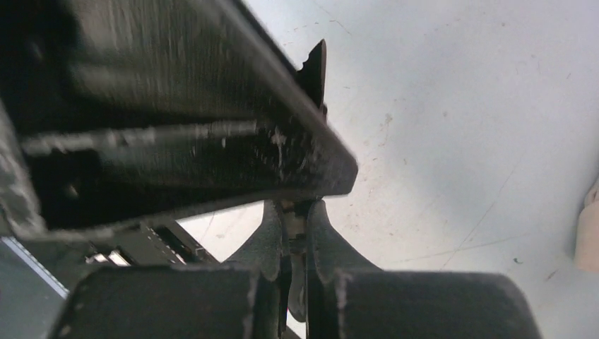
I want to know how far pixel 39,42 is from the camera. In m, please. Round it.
It's roughly 0.05 m from the lens.
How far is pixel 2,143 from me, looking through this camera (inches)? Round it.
Close to 2 in.
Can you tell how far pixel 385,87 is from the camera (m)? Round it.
I'd say 0.37 m.
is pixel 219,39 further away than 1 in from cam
Yep
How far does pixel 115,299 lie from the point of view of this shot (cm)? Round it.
Somewhere near 3 cm.
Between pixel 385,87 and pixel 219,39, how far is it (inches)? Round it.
I get 13 in.
